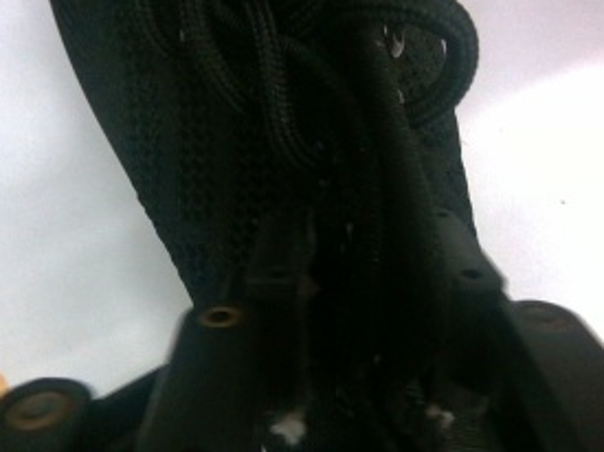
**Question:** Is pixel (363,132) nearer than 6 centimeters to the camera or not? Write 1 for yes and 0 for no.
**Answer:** 0

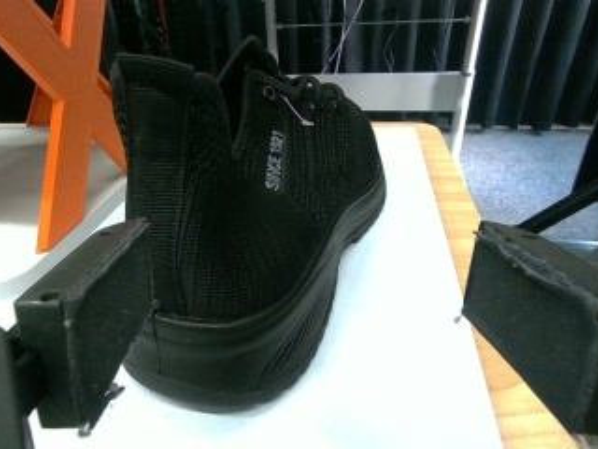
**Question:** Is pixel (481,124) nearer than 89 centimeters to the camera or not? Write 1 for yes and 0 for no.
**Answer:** 0

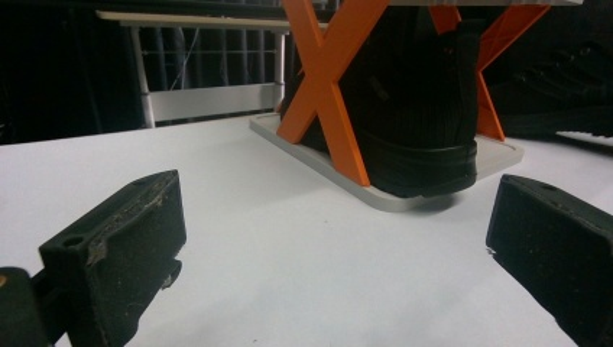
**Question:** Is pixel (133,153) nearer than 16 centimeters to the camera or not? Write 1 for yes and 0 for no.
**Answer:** 0

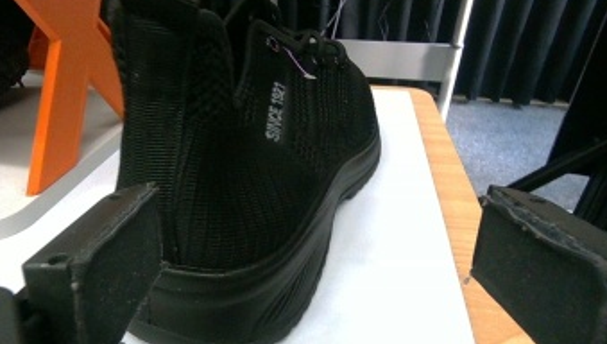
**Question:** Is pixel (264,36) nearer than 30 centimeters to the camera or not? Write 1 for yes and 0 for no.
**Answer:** 1

